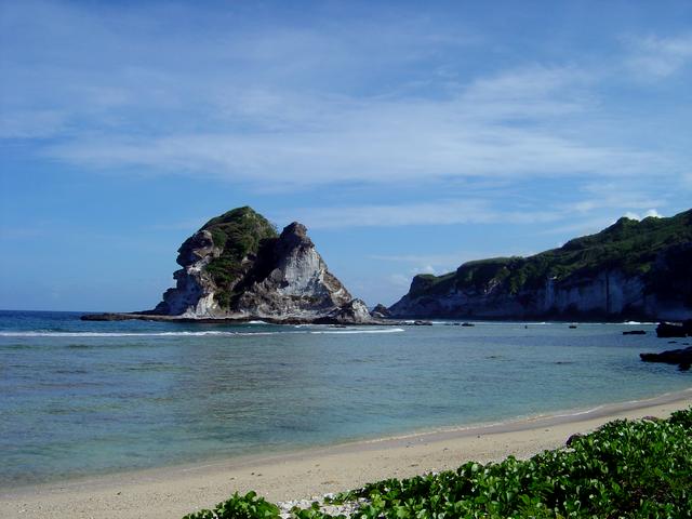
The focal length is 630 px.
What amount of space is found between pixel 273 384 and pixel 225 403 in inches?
234

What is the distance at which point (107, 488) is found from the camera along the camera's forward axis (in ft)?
37.1

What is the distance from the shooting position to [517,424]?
60.3ft

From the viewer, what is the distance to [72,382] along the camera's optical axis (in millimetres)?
26125

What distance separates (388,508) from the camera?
284 inches

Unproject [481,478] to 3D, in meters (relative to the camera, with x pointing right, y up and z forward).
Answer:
(1.73, -2.79, 8.00)

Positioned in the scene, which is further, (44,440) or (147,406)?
(147,406)

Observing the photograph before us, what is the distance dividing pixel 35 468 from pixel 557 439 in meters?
11.8

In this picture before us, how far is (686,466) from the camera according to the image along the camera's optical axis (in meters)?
8.16

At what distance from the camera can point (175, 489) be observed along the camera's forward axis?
11125mm

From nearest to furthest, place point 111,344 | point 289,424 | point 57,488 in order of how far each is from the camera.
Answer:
point 57,488 → point 289,424 → point 111,344

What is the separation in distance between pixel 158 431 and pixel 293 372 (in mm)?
15863

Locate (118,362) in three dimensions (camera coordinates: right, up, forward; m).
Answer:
(-12.94, -5.87, 35.66)

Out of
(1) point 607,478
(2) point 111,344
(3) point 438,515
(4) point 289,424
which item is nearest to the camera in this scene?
(3) point 438,515

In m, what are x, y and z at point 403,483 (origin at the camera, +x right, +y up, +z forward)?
(0.76, -2.94, 8.20)

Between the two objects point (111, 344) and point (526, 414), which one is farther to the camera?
point (111, 344)

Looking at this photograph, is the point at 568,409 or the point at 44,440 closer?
the point at 44,440

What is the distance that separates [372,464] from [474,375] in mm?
19218

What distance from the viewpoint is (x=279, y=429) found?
16984 mm

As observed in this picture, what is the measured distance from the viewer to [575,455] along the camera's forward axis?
8.91 meters

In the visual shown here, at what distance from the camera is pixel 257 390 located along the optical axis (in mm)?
24828

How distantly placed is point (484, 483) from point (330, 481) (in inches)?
188

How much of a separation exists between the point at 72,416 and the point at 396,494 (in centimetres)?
1349
